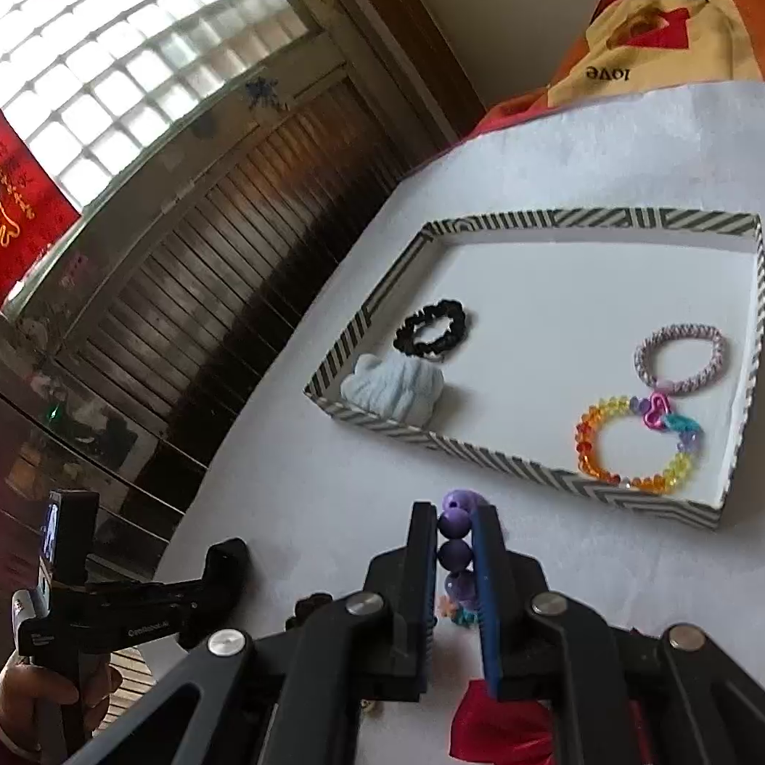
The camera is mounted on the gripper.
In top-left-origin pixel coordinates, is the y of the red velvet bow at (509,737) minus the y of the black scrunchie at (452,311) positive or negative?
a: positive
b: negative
a
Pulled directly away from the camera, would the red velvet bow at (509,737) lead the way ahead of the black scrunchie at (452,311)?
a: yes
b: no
b
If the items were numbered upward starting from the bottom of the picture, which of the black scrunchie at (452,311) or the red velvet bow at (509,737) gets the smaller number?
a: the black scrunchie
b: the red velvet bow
b
